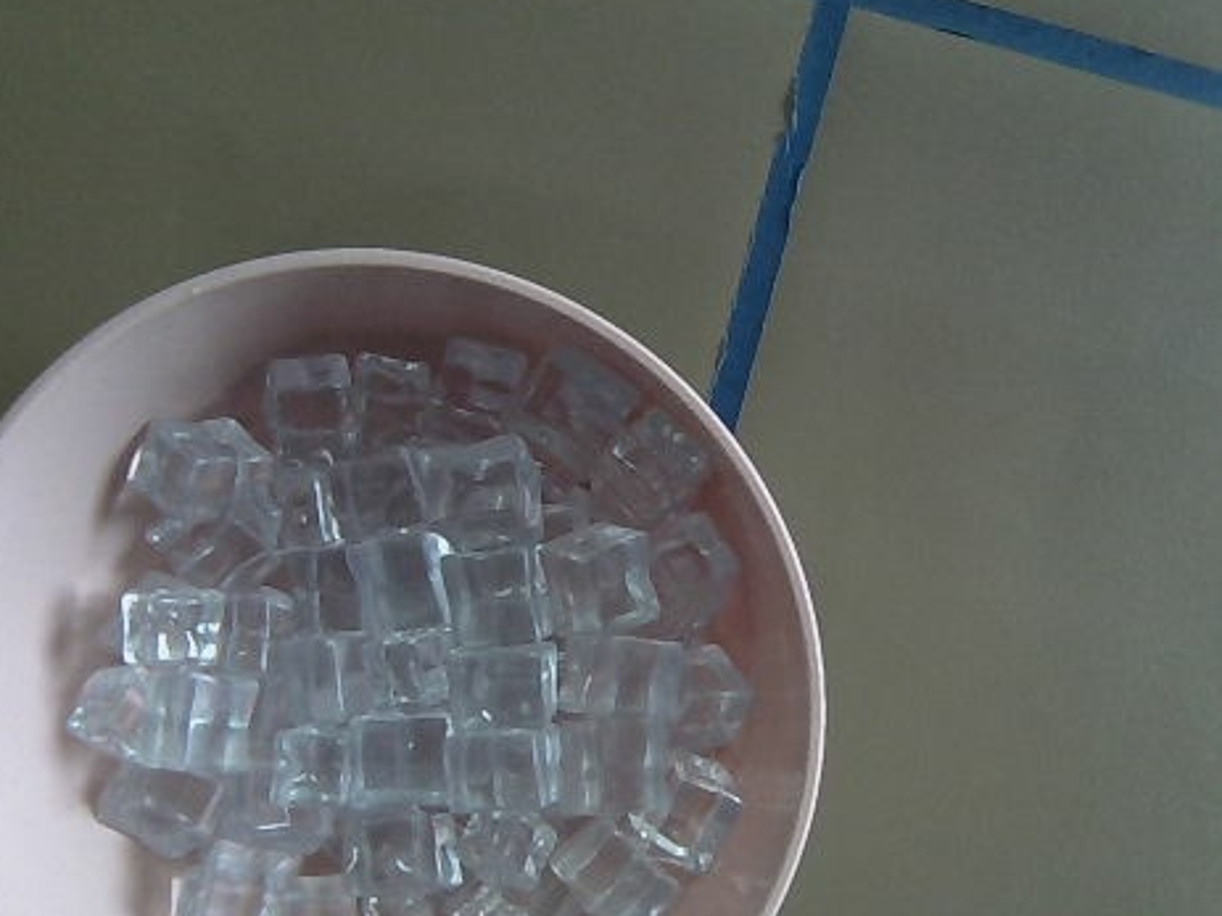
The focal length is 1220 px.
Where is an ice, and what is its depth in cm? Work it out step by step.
Pixel: (592, 566)
Edges: (590, 527), (606, 629)
Span in the image = √((606 - 590)² + (629 - 527)²) = 103 px
True span ≈ 2.6 cm
Distance = focal length · true span / span in the image = 1220 · 2.6 / 103 = 30.8 cm
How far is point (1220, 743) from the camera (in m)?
0.368
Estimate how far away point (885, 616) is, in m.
0.365
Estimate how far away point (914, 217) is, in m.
0.356
